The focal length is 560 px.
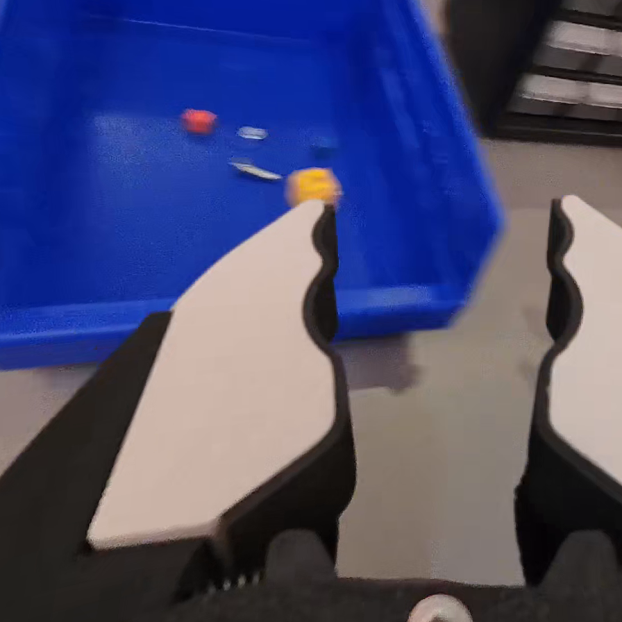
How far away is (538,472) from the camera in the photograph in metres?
0.072

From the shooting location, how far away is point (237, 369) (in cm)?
8.7

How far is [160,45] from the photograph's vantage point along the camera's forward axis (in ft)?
1.367

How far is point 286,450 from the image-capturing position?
0.244 feet

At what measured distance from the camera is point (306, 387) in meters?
0.082

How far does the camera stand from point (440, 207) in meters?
0.292
